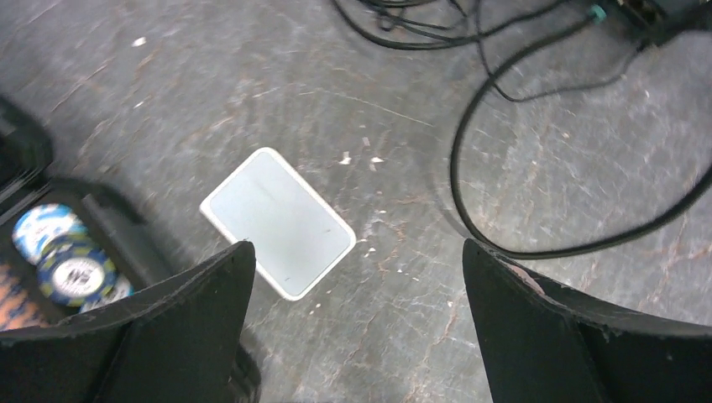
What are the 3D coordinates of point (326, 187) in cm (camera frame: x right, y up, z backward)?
(-2.9, 1.2, -29.5)

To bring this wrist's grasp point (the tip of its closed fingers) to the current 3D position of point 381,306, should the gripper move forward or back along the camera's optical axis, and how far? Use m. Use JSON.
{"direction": "forward", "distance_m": 0.137}

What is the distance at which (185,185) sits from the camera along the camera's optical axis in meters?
0.29

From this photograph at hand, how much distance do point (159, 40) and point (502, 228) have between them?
1.075 ft

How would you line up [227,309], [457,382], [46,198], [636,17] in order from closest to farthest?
[227,309] → [46,198] → [457,382] → [636,17]

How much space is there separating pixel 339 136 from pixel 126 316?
240mm

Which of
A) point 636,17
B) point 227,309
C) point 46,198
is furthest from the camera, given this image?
point 636,17

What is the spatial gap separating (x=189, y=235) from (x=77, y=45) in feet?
0.63

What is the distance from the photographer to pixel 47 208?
0.24m

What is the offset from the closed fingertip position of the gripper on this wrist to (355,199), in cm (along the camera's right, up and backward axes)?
(-0.3, 2.1, -14.5)

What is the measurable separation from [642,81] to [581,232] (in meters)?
0.14

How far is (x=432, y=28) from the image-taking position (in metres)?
0.31

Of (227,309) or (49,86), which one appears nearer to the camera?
(227,309)

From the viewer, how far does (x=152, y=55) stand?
1.003ft

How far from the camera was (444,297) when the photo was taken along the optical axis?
11.31 inches

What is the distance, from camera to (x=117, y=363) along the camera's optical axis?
2.56 inches

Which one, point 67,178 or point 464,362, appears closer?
point 67,178

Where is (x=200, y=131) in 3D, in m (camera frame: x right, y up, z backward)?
(-0.134, 0.059, -0.299)

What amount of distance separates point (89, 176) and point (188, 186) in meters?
0.08

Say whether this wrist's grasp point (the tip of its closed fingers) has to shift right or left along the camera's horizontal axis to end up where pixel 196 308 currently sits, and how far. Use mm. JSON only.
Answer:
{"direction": "left", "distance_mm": 42}

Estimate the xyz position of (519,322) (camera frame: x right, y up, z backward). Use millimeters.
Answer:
(41, -32, -95)

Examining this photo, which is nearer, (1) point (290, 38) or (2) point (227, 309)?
(2) point (227, 309)

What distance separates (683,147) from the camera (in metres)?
0.30

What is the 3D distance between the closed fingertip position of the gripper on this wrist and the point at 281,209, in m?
0.14

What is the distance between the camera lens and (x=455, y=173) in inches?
11.65

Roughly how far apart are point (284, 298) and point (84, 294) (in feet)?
0.43

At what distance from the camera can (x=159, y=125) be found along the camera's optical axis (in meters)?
0.30
